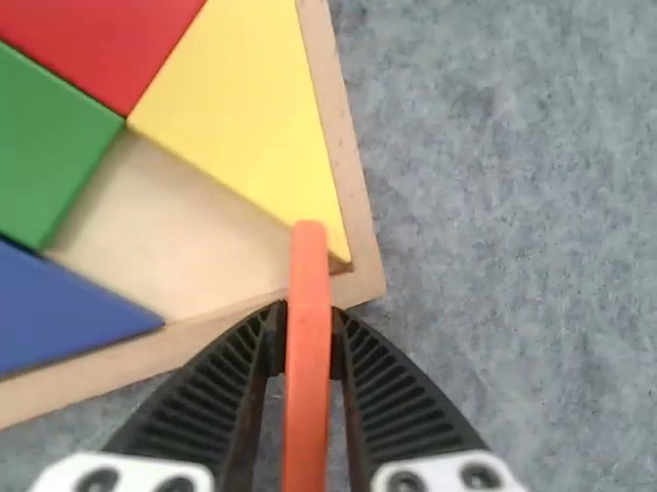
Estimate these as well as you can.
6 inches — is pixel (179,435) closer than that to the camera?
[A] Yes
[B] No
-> [A] Yes
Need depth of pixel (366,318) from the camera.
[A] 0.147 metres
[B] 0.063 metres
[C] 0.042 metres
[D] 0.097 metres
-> [A] 0.147 metres
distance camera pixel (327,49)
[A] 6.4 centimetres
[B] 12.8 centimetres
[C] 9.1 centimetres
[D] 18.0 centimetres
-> [B] 12.8 centimetres
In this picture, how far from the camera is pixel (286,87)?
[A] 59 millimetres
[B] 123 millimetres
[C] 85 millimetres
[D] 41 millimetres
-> [B] 123 millimetres
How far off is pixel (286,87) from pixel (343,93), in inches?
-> 0.7 inches
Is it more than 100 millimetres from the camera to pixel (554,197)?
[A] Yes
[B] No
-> [A] Yes
